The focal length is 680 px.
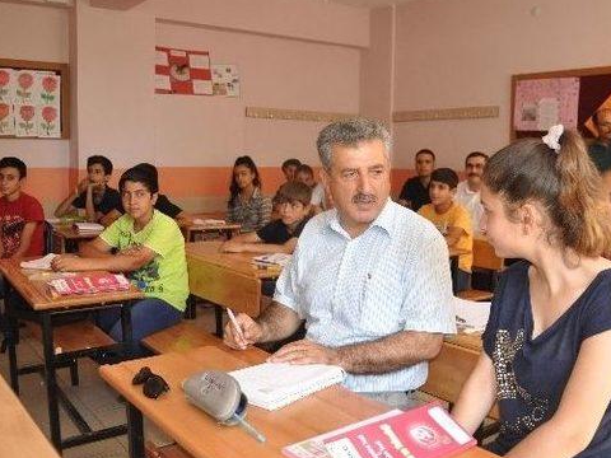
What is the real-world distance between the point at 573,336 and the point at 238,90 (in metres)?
6.41

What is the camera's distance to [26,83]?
6173 millimetres

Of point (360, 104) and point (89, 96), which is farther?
point (360, 104)

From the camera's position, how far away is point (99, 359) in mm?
3105

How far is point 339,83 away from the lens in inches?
317

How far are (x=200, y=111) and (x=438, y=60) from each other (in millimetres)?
2587

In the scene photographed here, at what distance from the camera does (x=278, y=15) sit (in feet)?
24.0

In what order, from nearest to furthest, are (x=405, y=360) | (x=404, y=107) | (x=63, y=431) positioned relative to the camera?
(x=405, y=360)
(x=63, y=431)
(x=404, y=107)

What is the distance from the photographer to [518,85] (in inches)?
253

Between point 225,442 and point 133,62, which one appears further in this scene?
point 133,62

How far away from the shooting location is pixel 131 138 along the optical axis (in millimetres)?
6452

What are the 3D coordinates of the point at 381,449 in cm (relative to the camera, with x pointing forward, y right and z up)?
(109, 12, -36)

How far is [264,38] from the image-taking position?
7.46 m

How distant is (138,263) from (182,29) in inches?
169

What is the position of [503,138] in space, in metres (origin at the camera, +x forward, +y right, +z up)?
(6.65, 1.96, 0.90)

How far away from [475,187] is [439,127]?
1505 millimetres

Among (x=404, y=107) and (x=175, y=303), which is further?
(x=404, y=107)

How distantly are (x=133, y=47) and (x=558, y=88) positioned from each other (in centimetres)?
391

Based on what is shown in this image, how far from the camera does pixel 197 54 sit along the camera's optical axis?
277 inches

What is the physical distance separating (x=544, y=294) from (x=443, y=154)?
6.06 metres

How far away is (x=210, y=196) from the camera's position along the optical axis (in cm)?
723

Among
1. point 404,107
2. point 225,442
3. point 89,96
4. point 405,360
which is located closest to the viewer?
point 225,442

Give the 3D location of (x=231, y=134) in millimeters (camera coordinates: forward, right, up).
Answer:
(7257, -785, 1002)
